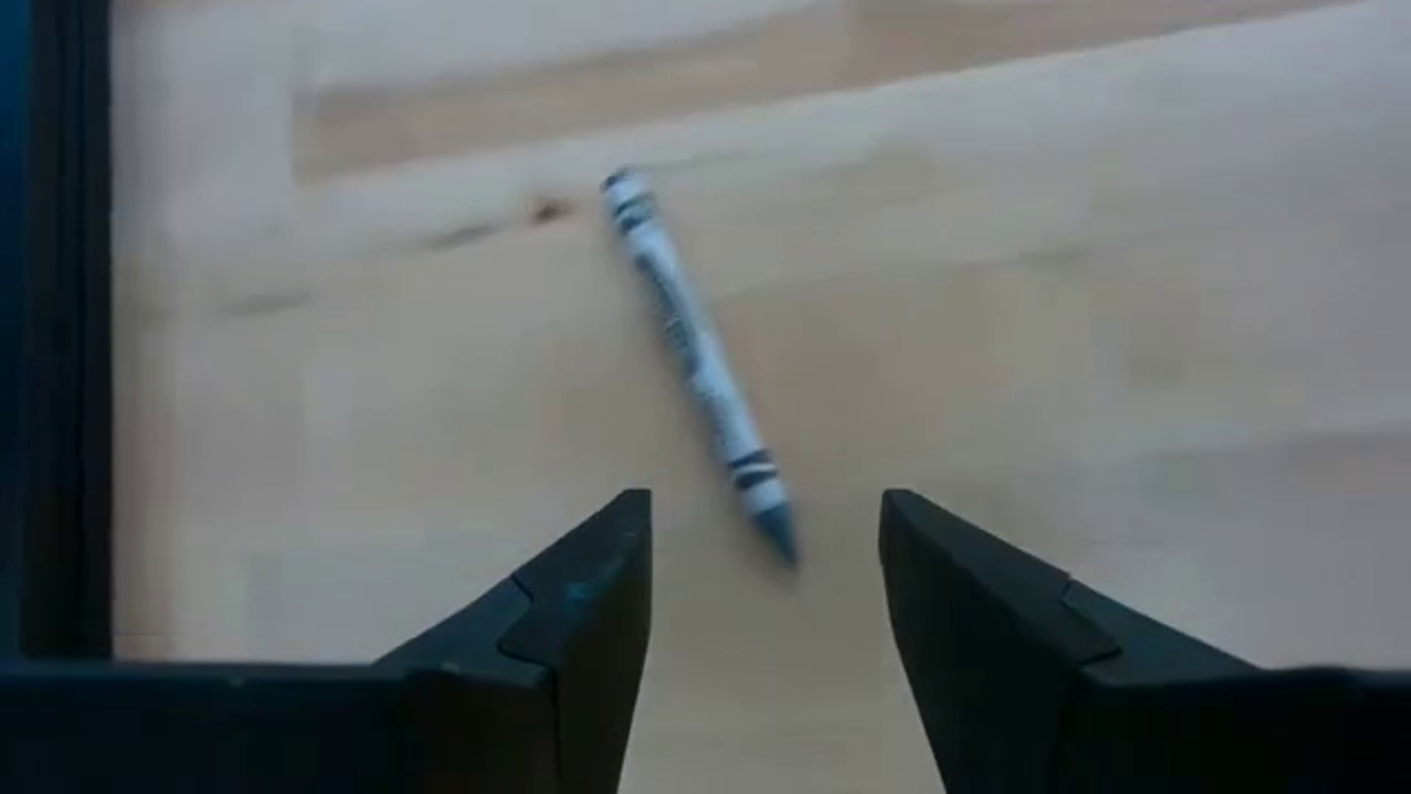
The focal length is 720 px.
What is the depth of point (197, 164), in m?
0.179
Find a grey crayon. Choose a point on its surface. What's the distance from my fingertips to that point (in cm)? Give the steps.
Where the fingertips would meet: at (776, 527), depth ~ 11.0 cm
Grey crayon: at (693, 338), depth ~ 15.5 cm
Forward = object depth - fingertip depth = 15.5 - 11.0 = 4.5 cm
Right of the fingertips ~ -1.4 cm
Down from the fingertips ~ -3.3 cm
Straight-line distance = sqrt(forward**2 + right**2 + down**2) = sqrt(4.5**2 + (-1.4)**2 + (-3.3)**2) = 5.8 cm
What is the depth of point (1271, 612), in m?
0.136
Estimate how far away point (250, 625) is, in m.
0.163
